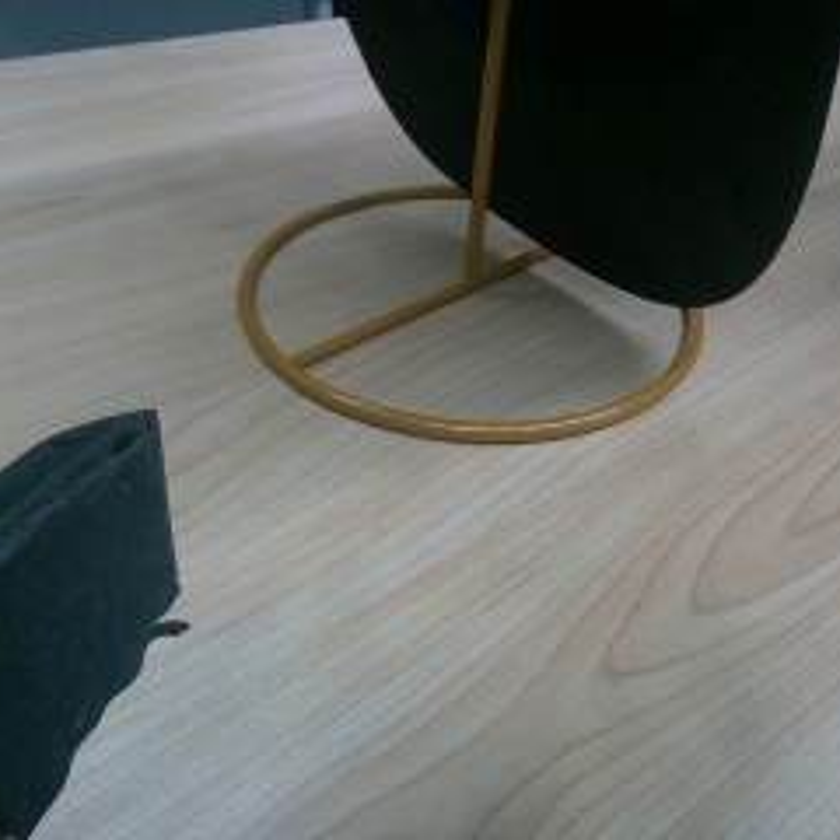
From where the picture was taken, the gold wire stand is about 22.2 centimetres away.
